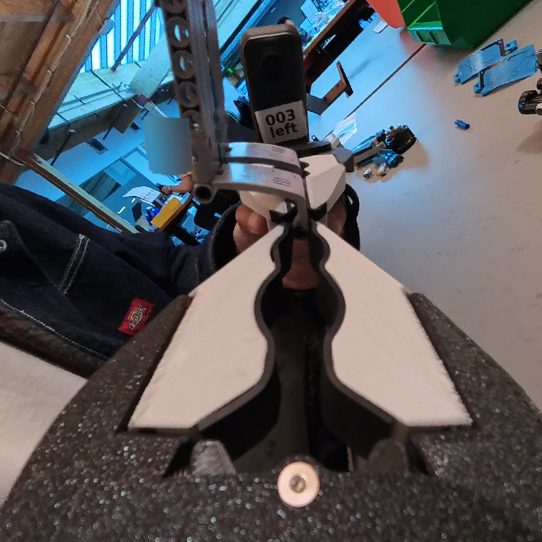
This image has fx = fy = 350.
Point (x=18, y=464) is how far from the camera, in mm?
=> I'd estimate 280mm.
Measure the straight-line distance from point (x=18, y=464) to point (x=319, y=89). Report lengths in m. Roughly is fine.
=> The distance is about 1.45m.
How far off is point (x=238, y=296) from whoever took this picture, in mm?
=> 96mm from the camera.
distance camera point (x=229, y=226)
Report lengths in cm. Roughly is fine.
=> 38cm.
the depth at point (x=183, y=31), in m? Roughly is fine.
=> That's 0.11m.
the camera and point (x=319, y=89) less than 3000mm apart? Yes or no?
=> Yes
